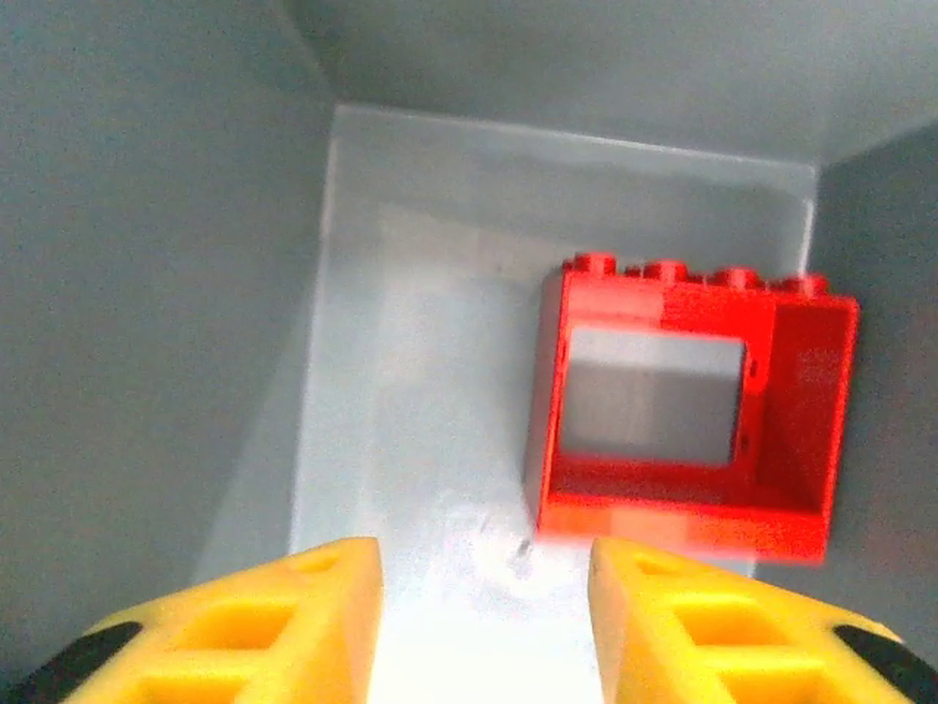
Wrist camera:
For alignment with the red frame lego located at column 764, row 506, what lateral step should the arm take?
64 millimeters to the right
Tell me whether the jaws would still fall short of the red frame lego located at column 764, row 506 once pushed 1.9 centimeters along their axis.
Yes
